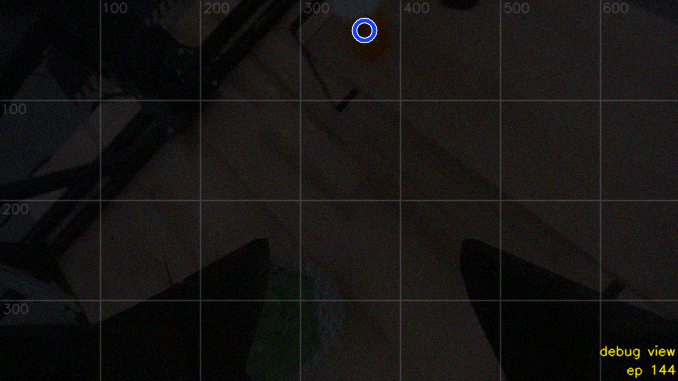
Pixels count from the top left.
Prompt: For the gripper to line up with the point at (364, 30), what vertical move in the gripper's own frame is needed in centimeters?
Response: 8.4 cm up

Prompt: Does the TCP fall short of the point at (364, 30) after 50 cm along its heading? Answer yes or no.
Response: No

